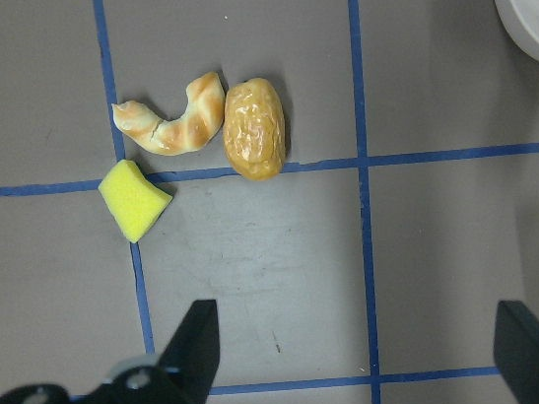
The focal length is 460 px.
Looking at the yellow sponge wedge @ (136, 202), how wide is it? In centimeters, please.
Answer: approximately 6.2 cm
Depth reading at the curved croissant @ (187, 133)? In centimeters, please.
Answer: approximately 41.4 cm
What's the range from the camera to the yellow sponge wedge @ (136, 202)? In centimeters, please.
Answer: approximately 42.5 cm
